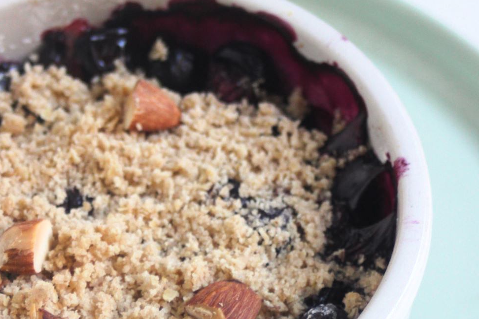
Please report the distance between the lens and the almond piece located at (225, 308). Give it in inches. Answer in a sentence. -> The scene depth at the almond piece located at (225, 308) is 9.1 inches.
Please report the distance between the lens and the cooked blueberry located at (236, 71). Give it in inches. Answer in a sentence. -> The scene depth at the cooked blueberry located at (236, 71) is 10.8 inches.
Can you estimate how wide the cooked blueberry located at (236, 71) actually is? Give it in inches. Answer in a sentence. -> Width-wise, the cooked blueberry located at (236, 71) comes in at 0.5 inches.
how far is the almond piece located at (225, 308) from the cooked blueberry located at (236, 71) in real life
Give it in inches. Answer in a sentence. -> The distance of the cooked blueberry located at (236, 71) from the almond piece located at (225, 308) is about 2.5 inches.
